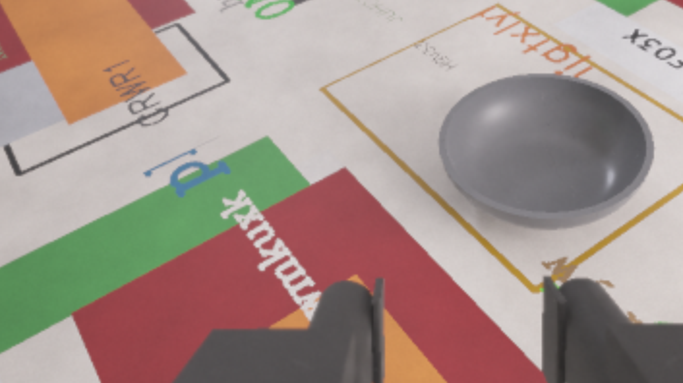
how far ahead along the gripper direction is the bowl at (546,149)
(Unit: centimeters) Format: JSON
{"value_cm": 15.9}
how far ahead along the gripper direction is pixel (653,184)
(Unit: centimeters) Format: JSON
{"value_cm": 14.3}
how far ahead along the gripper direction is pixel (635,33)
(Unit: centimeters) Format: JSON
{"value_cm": 23.0}
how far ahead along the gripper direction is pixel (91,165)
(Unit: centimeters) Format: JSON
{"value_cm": 18.0}
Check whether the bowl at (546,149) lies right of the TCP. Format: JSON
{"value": true}
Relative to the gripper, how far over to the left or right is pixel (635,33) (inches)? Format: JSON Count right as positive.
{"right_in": 4.2}
